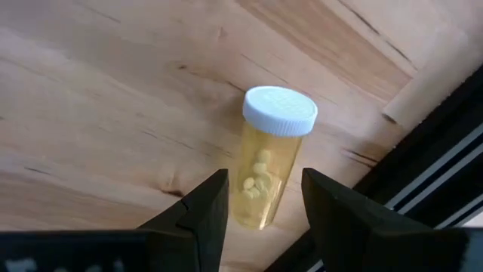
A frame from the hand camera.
If you compare the yellow medicine bottle at <263, 177> and the white cap at <279, 111>, the one nearest the gripper jaws is the yellow medicine bottle.
